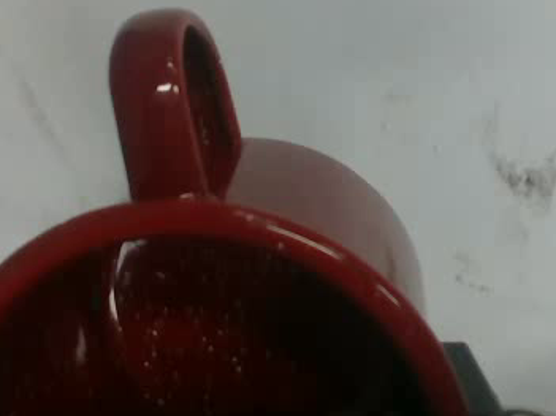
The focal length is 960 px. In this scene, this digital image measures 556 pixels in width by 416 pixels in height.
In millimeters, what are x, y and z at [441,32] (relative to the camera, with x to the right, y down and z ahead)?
(52, -56, 305)

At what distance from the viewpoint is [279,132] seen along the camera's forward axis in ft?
1.06

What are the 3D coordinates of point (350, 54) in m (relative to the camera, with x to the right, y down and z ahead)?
(0.024, -0.050, 0.313)

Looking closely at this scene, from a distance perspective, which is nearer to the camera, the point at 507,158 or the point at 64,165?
the point at 507,158

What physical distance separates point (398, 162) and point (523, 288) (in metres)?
0.06

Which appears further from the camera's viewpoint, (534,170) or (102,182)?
(102,182)

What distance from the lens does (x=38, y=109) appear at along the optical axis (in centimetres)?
34.8

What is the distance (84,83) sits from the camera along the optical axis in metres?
0.34

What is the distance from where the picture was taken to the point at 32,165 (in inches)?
13.89

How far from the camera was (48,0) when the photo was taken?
340mm

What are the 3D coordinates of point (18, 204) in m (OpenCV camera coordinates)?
(-0.097, -0.001, 0.357)

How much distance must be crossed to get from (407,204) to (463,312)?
0.132 feet

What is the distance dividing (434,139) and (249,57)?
0.07 metres

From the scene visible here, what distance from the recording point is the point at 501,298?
1.027ft

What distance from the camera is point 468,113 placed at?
0.31 meters

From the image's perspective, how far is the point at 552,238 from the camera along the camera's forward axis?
12.01 inches

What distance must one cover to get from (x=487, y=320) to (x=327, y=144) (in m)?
0.08

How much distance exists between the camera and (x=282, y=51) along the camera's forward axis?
319 millimetres

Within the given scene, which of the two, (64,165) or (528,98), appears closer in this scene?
(528,98)

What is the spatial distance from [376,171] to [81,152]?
0.354ft

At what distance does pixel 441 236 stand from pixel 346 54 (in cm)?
6.7
